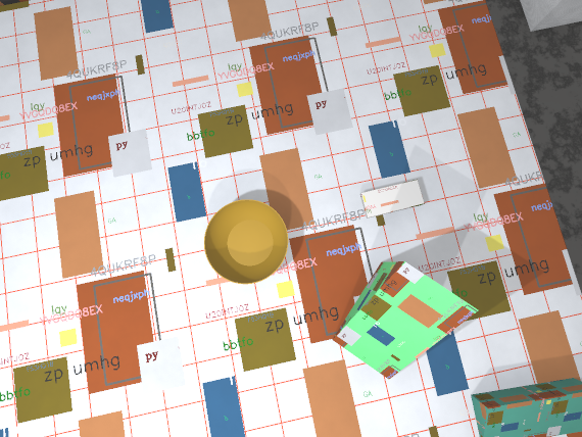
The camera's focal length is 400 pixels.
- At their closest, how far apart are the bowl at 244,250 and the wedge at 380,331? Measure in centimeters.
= 12.0
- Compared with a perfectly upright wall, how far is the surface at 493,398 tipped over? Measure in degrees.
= 0
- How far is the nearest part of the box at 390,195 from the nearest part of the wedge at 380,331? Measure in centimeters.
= 6.8
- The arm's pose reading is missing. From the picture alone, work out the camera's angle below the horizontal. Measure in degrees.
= 84
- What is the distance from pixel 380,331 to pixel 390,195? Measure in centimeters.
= 19.6
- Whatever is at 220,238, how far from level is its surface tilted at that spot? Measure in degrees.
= 53
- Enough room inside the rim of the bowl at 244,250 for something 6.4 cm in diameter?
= yes
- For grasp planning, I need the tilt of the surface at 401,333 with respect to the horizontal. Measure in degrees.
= 47
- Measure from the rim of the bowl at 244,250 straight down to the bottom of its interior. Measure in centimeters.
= 4.4
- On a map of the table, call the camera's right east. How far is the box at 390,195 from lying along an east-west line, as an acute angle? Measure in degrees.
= 13
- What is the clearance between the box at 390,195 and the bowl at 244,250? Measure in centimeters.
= 12.5
